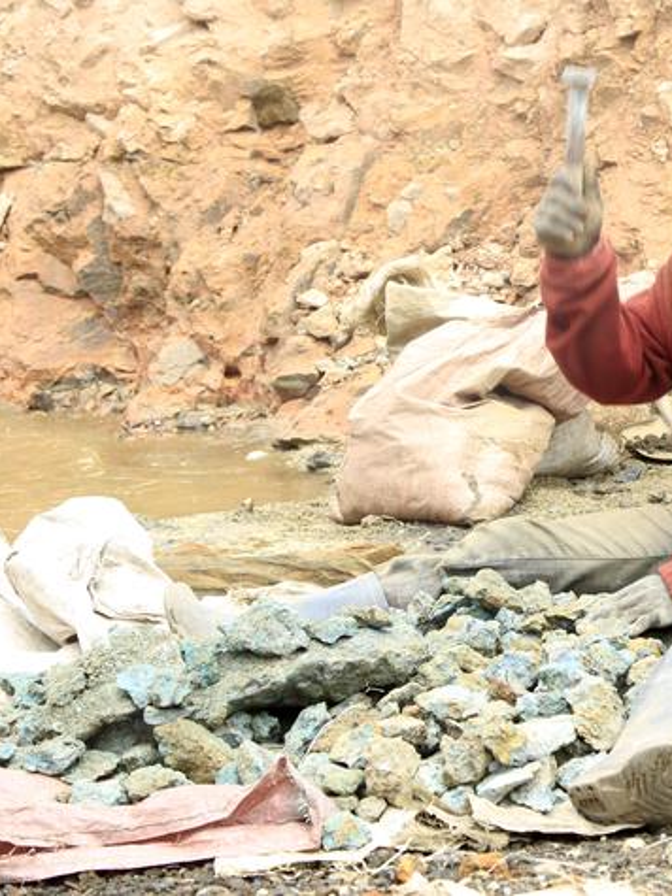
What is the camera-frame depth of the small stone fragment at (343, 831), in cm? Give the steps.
Opposite edges: (322, 832), (371, 831)
True span across the view ≈ 7.4 cm
Apparent span = sqrt((371 - 322)^2 + (832 - 831)^2) = 49 px
Focal length ≈ 1640 px
Distance = focal length * true span / apparent span = 1640 * 7.4 / 49 = 247.7 cm
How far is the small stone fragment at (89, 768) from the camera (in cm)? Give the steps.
Opposite edges: (65, 774), (118, 767)
True span across the view ≈ 9.0 cm
Apparent span = sqrt((118 - 65)^2 + (774 - 767)^2) = 53 px
Distance = focal length * true span / apparent span = 1640 * 9.0 / 53 = 278.5 cm
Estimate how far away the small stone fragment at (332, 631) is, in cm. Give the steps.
Opposite edges: (309, 636), (359, 623)
True span across the view ≈ 9.3 cm
Apparent span = sqrt((359 - 309)^2 + (636 - 623)^2) = 52 px
Distance = focal length * true span / apparent span = 1640 * 9.3 / 52 = 293.3 cm
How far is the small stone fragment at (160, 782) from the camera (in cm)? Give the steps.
Opposite edges: (126, 795), (184, 774)
True span across the view ≈ 10.0 cm
Apparent span = sqrt((184 - 126)^2 + (795 - 774)^2) = 62 px
Distance = focal length * true span / apparent span = 1640 * 10.0 / 62 = 264.5 cm
